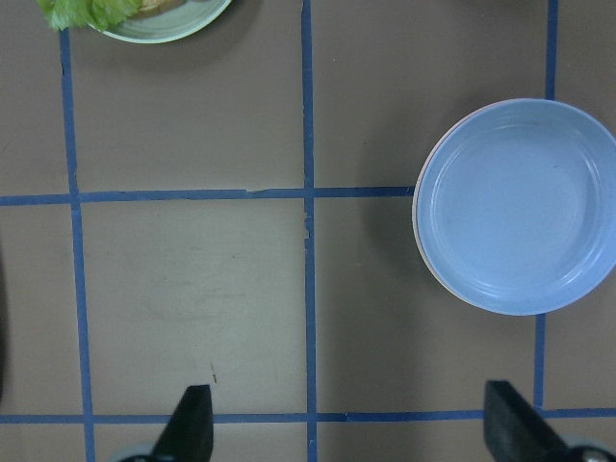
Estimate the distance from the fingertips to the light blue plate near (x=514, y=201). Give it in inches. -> 14 inches
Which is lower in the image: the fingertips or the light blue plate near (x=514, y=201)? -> the fingertips
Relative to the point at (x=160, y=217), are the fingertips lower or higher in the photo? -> lower
